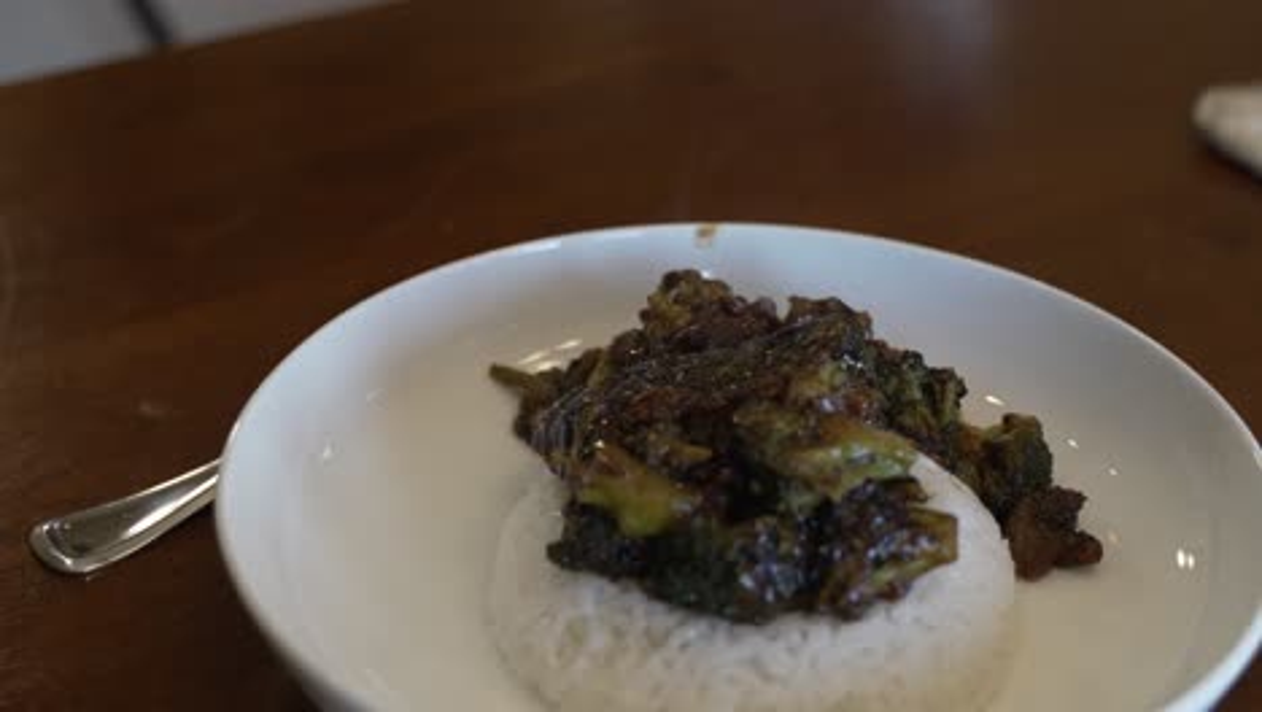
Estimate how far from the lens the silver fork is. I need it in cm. 46.7
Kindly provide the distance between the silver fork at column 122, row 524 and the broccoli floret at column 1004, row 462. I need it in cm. 21.6
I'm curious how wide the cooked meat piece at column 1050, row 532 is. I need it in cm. 2.0
